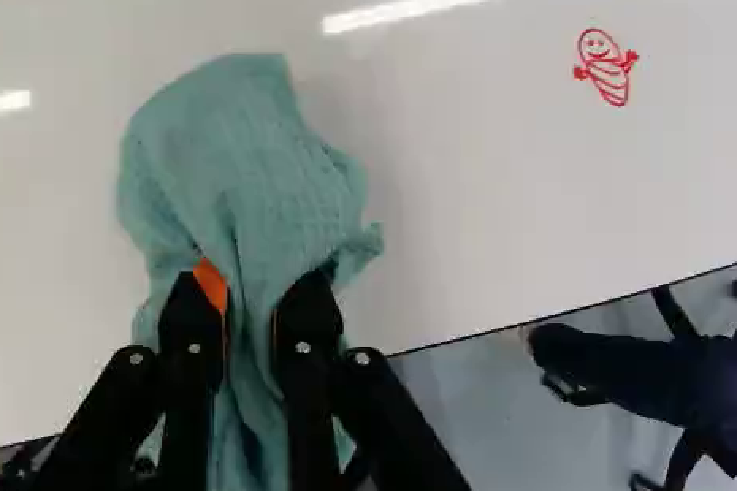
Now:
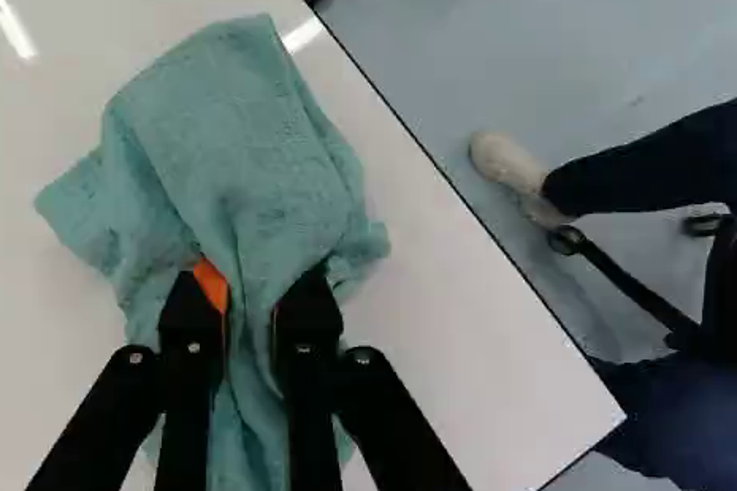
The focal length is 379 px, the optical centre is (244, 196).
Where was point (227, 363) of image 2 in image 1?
moved
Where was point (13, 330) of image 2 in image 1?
[413, 20]
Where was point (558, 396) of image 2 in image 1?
out of view
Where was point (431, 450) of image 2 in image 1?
on the gripper
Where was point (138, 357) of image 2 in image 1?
on the gripper
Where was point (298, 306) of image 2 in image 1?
on the gripper
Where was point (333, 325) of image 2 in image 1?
on the gripper
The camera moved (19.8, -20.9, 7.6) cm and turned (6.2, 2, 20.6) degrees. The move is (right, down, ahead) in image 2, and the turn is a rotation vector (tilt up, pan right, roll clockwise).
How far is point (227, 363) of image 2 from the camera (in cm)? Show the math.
In image 1: it moved, so can't triangulate
Depth ≈ 13.1 cm
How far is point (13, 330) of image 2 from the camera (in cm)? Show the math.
In image 1: (413, 20)
Lens distortion: small
With the camera's turn undone = (413, 20) rotated by (-6.2, -2, -20.6) degrees = (329, 26)
Disparity in x = 329 - 13 = 316 px
Pixels from centre = 329 - 244 = 85 px
Depth = (focal length × move right - pixels from centre × move ahead) / disparity = (379 × 19.8 - 85 × 7.6) / 316 = (7504.2 - 646) / 316 = 6858.2 / 316 = 21.7 cm
